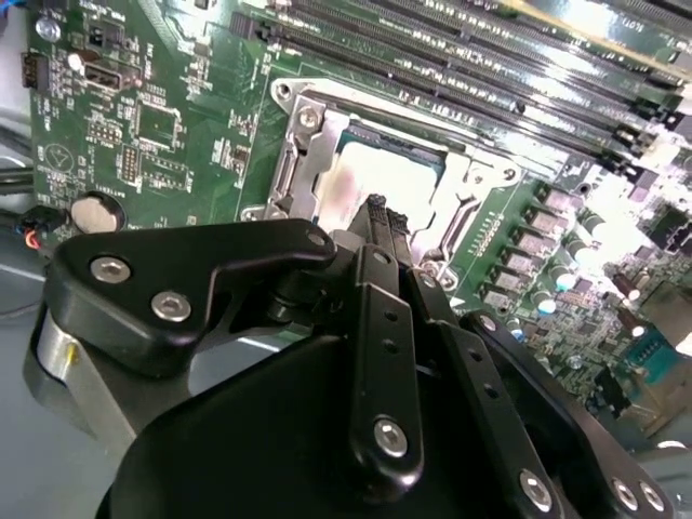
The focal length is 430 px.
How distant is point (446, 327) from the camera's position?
9.9 cm

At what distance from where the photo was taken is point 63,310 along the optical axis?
2.72 inches

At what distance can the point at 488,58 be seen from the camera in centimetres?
14.9

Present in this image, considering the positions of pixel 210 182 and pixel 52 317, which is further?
pixel 210 182

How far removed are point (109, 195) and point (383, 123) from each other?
0.124m

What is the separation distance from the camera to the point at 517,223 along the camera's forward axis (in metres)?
0.182

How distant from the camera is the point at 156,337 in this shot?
67 mm

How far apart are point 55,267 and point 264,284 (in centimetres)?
4.7

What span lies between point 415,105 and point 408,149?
0.054ft

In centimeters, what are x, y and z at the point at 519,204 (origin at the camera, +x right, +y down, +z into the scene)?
(7.3, -2.2, 17.8)

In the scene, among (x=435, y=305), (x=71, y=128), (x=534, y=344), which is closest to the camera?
(x=435, y=305)

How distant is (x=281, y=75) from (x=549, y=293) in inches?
5.92

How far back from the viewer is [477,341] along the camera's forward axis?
99 millimetres

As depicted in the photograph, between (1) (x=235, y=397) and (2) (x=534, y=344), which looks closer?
(1) (x=235, y=397)

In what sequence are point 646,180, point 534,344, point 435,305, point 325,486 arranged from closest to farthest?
point 325,486
point 435,305
point 646,180
point 534,344

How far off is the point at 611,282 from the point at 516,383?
123 mm

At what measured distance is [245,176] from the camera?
0.590ft

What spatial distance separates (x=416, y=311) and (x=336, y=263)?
2.5 centimetres

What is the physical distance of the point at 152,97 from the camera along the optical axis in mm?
166

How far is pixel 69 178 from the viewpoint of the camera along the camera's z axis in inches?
7.32

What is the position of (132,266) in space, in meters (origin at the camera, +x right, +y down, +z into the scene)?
(-0.037, 0.002, 0.076)

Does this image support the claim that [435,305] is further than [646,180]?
No

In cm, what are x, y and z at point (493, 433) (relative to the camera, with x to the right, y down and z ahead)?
(2.5, 2.9, 7.1)
